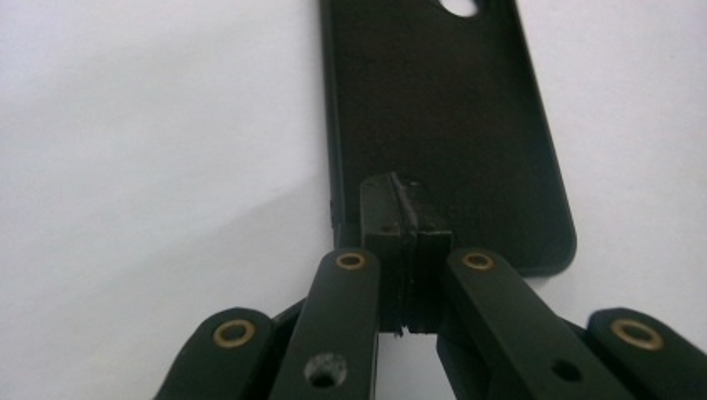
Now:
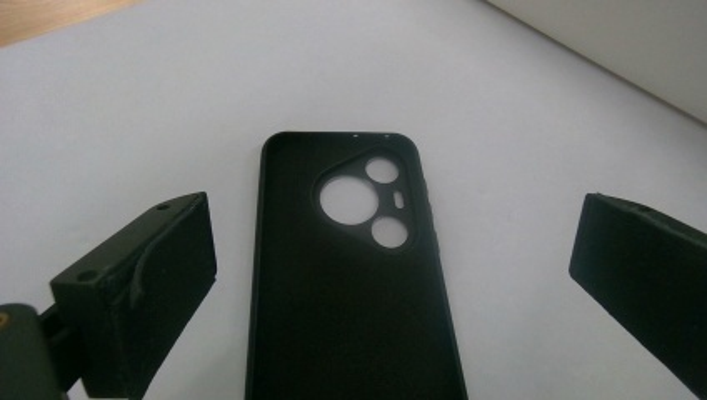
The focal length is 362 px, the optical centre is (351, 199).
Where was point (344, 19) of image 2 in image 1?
out of view
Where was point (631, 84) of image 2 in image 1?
out of view
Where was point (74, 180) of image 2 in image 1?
out of view
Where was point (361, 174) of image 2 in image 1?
out of view
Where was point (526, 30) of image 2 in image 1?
out of view
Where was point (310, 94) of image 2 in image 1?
out of view
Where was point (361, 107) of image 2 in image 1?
out of view
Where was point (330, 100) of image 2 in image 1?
out of view
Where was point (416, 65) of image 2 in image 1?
out of view
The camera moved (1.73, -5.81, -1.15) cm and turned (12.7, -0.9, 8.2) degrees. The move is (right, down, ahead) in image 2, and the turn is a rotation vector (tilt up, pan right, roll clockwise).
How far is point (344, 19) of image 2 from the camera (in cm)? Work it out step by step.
In image 1: out of view, so can't triangulate
Estimated depth: about 25.9 cm
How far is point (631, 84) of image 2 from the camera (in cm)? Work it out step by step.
In image 1: out of view, so can't triangulate
Estimated depth: about 25.5 cm
